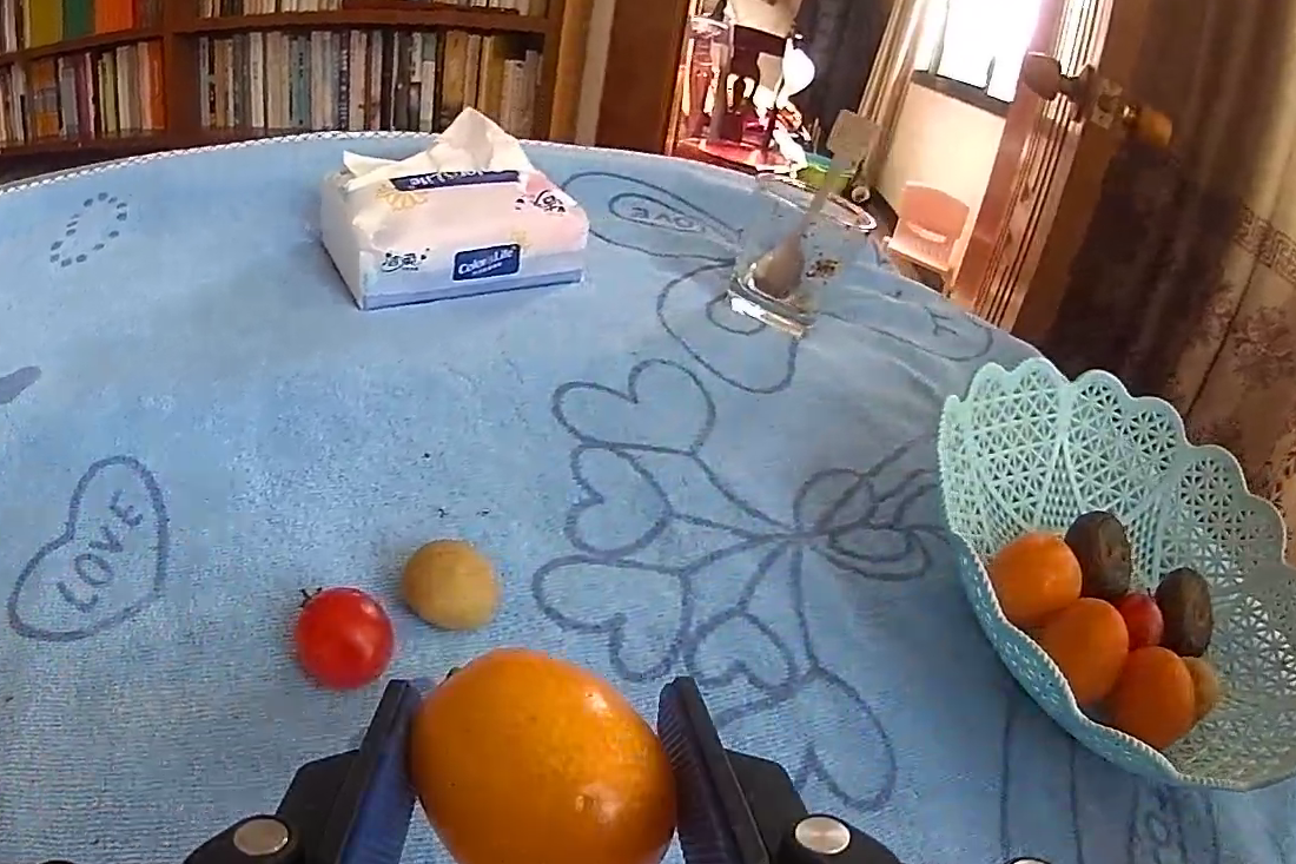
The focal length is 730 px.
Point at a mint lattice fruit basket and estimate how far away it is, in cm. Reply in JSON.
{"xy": [1035, 444], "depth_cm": 27.7}
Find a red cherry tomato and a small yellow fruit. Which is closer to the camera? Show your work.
Red cherry tomato: at (342, 631), depth ~ 18.2 cm
Small yellow fruit: at (453, 588), depth ~ 20.3 cm
Compare the depths: 18.2 < 20.3
Closer to the camera: red cherry tomato
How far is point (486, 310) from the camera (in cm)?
34.3
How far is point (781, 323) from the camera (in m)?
0.376
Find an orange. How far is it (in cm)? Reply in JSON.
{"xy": [544, 779], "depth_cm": 9.2}
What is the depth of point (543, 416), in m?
0.287
